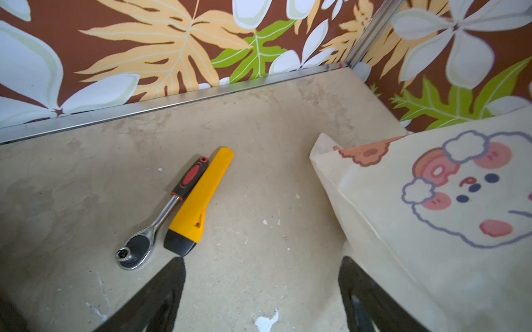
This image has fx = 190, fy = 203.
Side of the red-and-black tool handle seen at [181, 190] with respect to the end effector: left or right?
Left
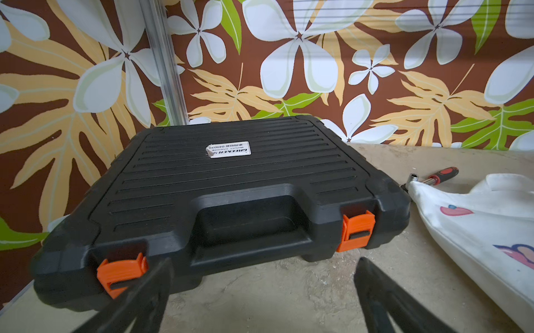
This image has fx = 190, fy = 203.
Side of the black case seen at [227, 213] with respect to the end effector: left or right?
Left
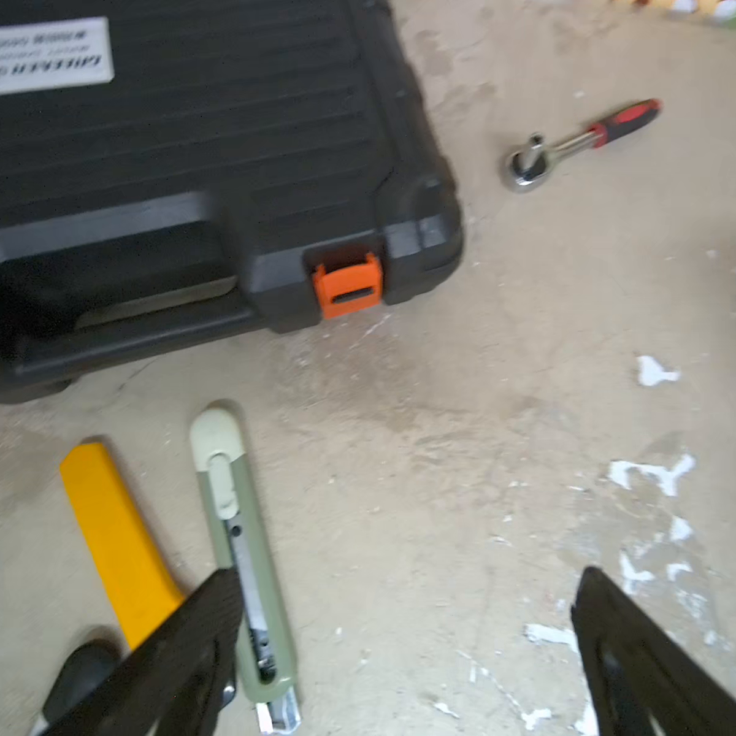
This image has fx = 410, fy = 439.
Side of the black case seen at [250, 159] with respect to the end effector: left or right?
Left
